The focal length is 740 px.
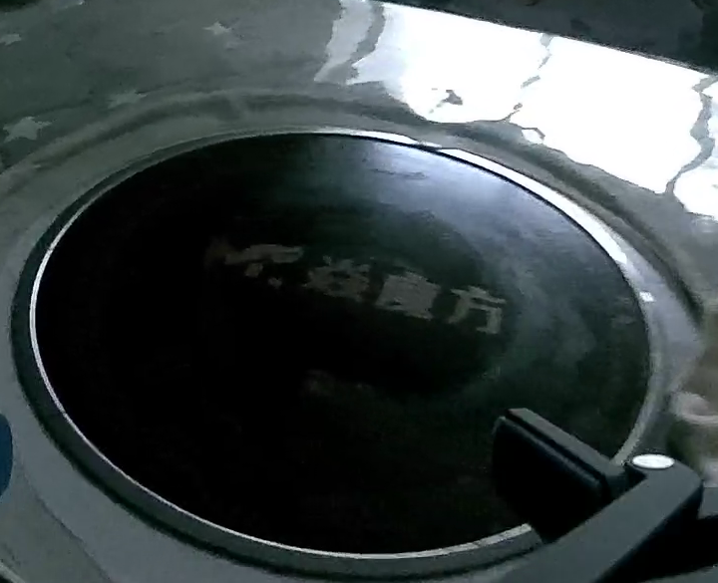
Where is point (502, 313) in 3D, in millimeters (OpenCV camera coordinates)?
(50, 8, 256)

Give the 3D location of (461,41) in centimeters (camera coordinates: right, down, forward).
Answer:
(7.1, -16.4, 46.9)

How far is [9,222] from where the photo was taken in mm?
260

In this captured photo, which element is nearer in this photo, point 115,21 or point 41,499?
point 41,499

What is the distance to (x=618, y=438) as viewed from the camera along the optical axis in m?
0.215

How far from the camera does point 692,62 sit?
4.925 ft

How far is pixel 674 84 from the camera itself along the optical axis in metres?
0.461

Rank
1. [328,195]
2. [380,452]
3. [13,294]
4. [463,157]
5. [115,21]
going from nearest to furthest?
[380,452] < [13,294] < [328,195] < [463,157] < [115,21]

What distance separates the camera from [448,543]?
181 mm

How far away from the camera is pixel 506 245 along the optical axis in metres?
0.289

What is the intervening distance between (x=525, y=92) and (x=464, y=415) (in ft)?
0.832

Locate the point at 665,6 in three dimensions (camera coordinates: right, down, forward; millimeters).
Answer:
(709, -618, 1475)

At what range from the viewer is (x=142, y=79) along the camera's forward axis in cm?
37.3

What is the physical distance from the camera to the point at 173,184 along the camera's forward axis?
0.973ft

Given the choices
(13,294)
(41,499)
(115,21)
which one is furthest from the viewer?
(115,21)

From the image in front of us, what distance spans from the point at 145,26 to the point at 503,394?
13.51 inches

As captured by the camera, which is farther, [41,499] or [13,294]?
[13,294]

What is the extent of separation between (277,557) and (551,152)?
25.4 cm

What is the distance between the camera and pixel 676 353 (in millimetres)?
248

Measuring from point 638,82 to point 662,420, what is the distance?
1.002 ft

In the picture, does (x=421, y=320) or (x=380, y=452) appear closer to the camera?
(x=380, y=452)

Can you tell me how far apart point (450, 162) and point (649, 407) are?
0.156 m

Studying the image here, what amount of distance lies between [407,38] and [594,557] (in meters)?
0.432
